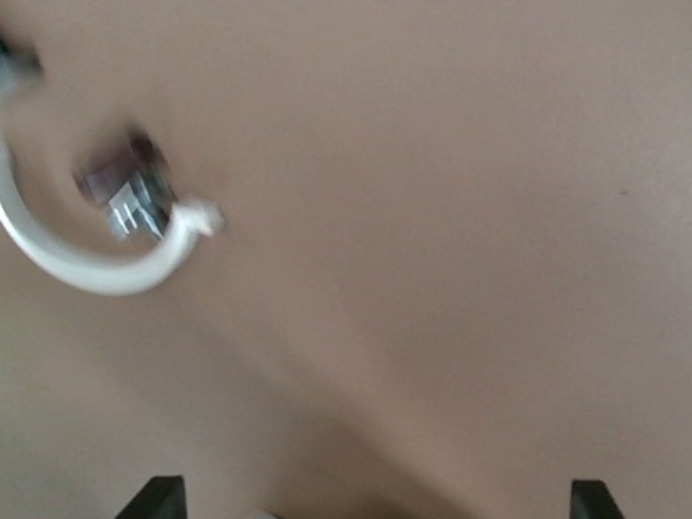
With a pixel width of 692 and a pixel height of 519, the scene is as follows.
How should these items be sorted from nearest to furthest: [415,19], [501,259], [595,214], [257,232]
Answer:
1. [415,19]
2. [595,214]
3. [501,259]
4. [257,232]

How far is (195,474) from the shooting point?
0.660m

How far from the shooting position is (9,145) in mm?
536

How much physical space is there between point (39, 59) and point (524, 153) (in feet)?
1.173

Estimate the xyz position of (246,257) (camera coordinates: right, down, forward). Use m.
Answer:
(-0.079, -0.001, 0.538)

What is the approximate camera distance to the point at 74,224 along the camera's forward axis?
557mm

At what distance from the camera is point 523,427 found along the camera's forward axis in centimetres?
55.8

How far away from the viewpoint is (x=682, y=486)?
0.551m

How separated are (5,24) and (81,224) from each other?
155 mm

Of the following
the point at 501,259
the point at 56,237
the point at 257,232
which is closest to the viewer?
the point at 501,259

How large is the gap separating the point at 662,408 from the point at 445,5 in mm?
368

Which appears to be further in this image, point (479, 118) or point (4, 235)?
point (4, 235)

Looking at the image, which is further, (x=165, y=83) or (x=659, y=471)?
(x=659, y=471)

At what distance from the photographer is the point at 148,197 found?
51.4 centimetres

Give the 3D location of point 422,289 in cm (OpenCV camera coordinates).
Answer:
(6.2, 2.4, 51.8)

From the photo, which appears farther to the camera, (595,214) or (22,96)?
(22,96)

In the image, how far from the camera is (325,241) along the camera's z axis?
1.694 ft

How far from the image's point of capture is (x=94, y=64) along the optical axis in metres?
0.492

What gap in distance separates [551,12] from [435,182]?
13.9 cm

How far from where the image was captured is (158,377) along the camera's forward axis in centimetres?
61.3

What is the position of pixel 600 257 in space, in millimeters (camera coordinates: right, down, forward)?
(192, -1, 474)

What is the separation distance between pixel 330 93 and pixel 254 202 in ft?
0.349

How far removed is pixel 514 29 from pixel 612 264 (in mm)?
188
